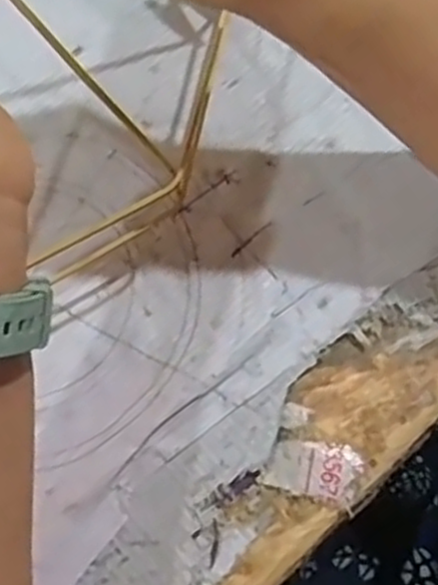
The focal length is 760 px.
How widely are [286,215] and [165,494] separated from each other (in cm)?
13.5

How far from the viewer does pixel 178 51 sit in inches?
14.90

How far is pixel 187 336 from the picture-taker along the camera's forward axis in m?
0.336

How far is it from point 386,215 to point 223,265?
0.262ft

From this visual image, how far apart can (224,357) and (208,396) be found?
1.8 cm

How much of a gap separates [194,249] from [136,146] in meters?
0.060

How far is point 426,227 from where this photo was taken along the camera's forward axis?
351mm

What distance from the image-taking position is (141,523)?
0.317 metres

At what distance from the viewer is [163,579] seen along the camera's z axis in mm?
311

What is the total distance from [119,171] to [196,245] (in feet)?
0.172

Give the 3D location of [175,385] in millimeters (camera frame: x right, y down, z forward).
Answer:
(-19, 39, 324)

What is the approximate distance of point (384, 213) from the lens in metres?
0.354

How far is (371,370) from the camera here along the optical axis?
1.112 feet

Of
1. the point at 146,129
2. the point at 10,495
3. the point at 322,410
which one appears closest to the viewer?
the point at 10,495

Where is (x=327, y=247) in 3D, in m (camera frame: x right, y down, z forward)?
(0.050, -0.021, 0.348)

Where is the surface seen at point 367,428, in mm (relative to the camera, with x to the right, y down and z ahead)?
(65, 59, 332)

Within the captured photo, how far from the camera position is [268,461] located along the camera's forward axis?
0.324 metres

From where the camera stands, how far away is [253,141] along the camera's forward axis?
0.371m

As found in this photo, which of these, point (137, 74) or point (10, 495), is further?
point (137, 74)

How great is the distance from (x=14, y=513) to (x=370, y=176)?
0.218 meters

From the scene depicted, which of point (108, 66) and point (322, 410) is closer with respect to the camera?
point (322, 410)

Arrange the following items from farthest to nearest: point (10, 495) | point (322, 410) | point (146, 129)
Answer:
point (146, 129) → point (322, 410) → point (10, 495)

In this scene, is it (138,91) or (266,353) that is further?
(138,91)
